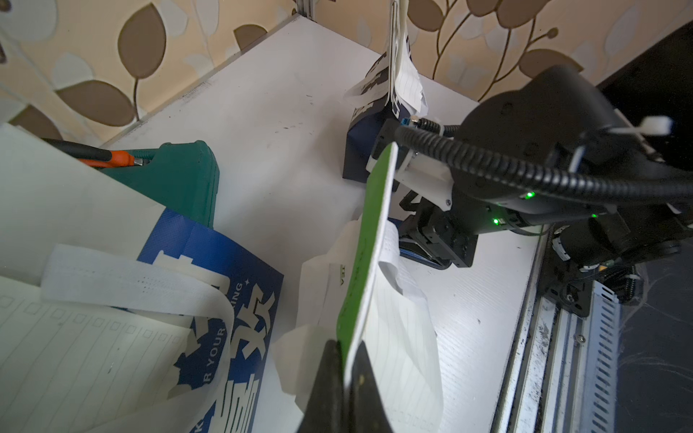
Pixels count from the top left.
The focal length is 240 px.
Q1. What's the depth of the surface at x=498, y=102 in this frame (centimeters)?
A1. Around 15.0 cm.

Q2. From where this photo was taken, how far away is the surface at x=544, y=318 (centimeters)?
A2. Around 35.4 cm.

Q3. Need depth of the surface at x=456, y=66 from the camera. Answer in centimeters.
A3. Around 60.0 cm.

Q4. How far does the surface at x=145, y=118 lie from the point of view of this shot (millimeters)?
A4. Around 471 mm.

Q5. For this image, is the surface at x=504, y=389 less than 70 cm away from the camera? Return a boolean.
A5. True

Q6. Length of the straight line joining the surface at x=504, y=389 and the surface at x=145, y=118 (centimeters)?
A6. Around 72.9 cm.

